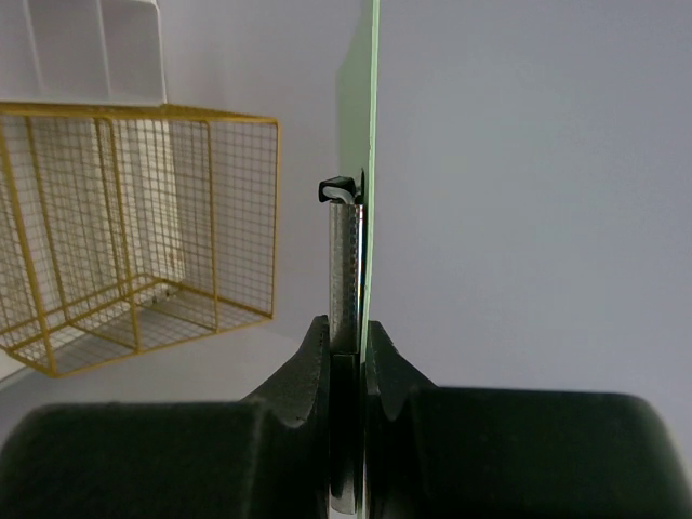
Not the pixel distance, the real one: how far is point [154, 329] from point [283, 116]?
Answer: 0.347 m
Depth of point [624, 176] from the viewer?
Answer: 0.429 m
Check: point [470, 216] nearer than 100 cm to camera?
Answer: yep
